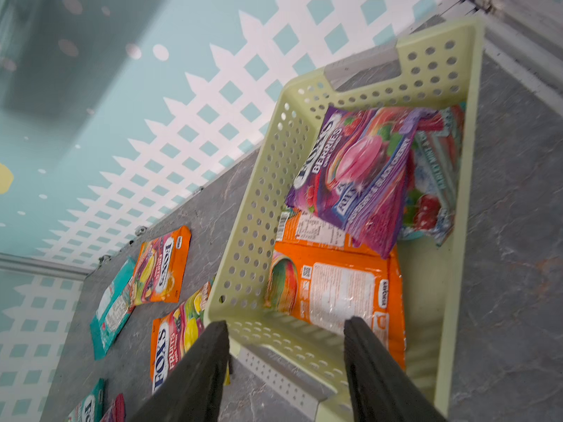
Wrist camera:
which direction should the robot hand go, and how much, to face the basket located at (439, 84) straight on

Right by 15.2 cm and up by 8.3 cm

With respect to the gripper, is the orange candy bag located at (333, 282) located on the left or on the right?

Right

how much further forward from the fingertips to the basket

20.0 cm

How much reach is still needed along the approach axis to get level with the orange candy bag located at (333, 282)?

11.3 cm

